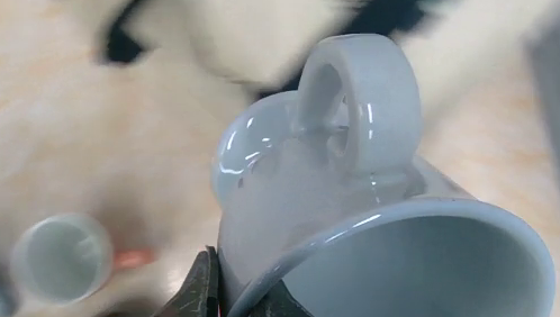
Where along the depth axis is the surface at x=395, y=108, counting from the camera? Answer in metres. Answer in JSON.
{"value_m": 0.102}
Which of the surface at x=157, y=307 and the surface at x=475, y=29 is at the front, depth-wise? Answer in JSON.
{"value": "surface at x=475, y=29"}
how far the surface at x=250, y=241 from the surface at x=157, y=307
Answer in metres. Answer in JSON.
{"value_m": 0.354}
For this image, determine the depth of the surface at x=298, y=9. Answer in metres. Answer in JSON.
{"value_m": 0.294}
In the actual world, the surface at x=183, y=168 is how far from the surface at x=91, y=178? Answer in metres. Answer in JSON.
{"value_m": 0.088}
How do the surface at x=183, y=168 and the surface at x=250, y=241 compare, which is closer to the camera? Answer in JSON.
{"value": "surface at x=250, y=241"}
I want to know how far the surface at x=91, y=178 is from the camera. Answer in metres. Answer in JSON.
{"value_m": 0.450}
